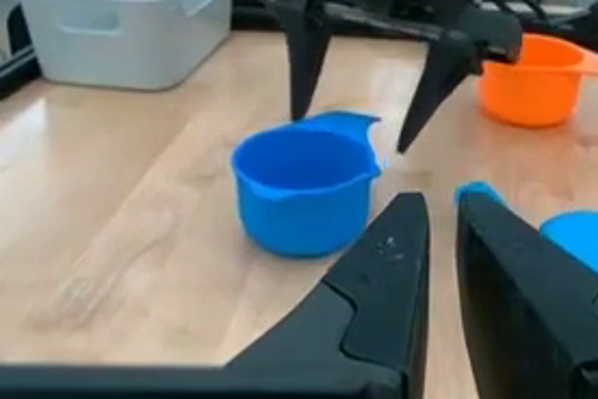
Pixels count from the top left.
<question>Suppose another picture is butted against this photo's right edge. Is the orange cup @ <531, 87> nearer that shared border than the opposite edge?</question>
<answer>yes</answer>
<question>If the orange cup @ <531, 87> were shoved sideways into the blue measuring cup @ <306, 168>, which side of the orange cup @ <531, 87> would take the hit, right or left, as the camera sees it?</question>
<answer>left</answer>
